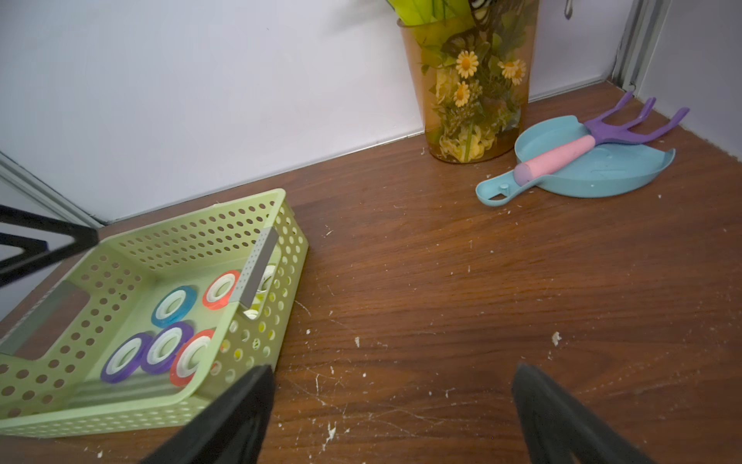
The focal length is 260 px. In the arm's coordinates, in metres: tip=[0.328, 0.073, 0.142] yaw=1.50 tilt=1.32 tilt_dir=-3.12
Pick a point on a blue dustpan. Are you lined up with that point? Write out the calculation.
Blue dustpan: at (616, 168)
Spot straight below the gripper: (449, 458)
Offset right in the picture ≈ 0.227 m
Offset up in the picture ≈ 0.230 m
Picture right, in the arm's axes = (cos(yaw), sin(yaw)) = (cos(1.50), sin(1.50)) = (0.071, 0.997)
Picture up, in the arm's axes = (-sin(yaw), cos(yaw)) = (-0.997, 0.071)
Move = offset right × picture right + offset up × picture up = 0.227 × (0.071, 0.997) + 0.230 × (-0.997, 0.071) = (-0.213, 0.243) m
New position = tip + move = (0.328, 0.073) + (-0.213, 0.243) = (0.115, 0.316) m
Length of the move = √((-0.213)² + 0.243²) = 0.323 m
Lined up (within 0.02 m)? 0.323 ≥ 0.02, so no
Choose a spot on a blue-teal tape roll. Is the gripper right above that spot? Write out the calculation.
Blue-teal tape roll: at (166, 314)
Spot straight below the gripper: (449, 458)
Offset right in the picture ≈ -0.345 m
Offset up in the picture ≈ 0.150 m
Picture right, in the arm's axes = (cos(yaw), sin(yaw)) = (cos(1.50), sin(1.50)) = (0.071, 0.997)
Picture up, in the arm's axes = (-sin(yaw), cos(yaw)) = (-0.997, 0.071)
Move = offset right × picture right + offset up × picture up = -0.345 × (0.071, 0.997) + 0.150 × (-0.997, 0.071) = (-0.174, -0.333) m
New position = tip + move = (0.328, 0.073) + (-0.174, -0.333) = (0.154, -0.260) m
Length of the move = √((-0.174)² + (-0.333)²) = 0.376 m
Lined up (within 0.02 m)? 0.376 ≥ 0.02, so no
